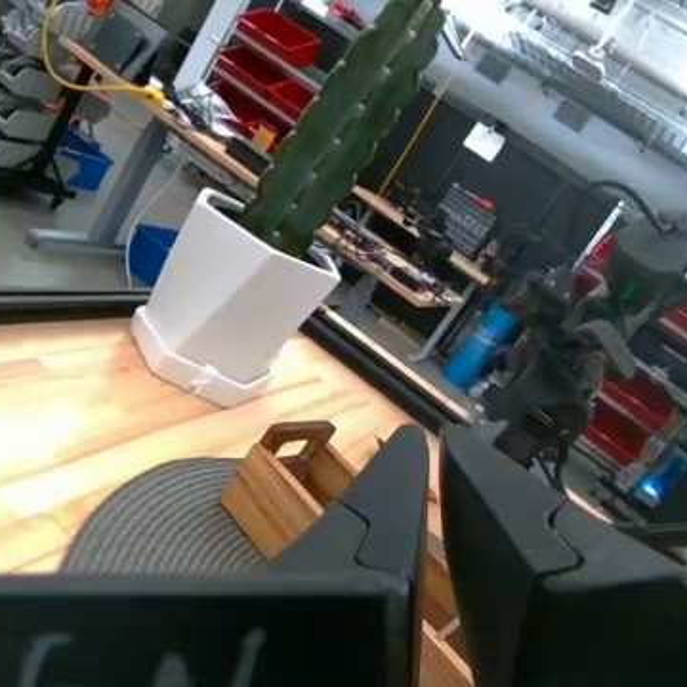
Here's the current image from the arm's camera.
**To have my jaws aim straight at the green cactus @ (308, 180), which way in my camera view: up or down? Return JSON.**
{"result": "up"}

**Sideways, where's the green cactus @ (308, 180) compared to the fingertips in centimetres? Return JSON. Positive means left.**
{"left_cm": 6.7}

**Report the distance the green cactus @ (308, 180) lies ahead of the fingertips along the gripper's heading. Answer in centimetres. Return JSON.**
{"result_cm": 40.0}

